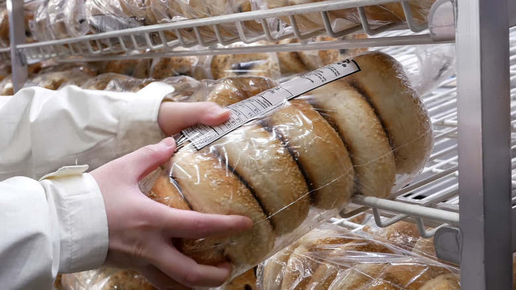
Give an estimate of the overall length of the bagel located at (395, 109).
10.4 centimetres.
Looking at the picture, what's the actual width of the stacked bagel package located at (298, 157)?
12.5 centimetres.
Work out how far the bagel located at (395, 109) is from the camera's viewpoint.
61.0 centimetres.
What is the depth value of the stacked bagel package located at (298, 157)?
59.4 centimetres.
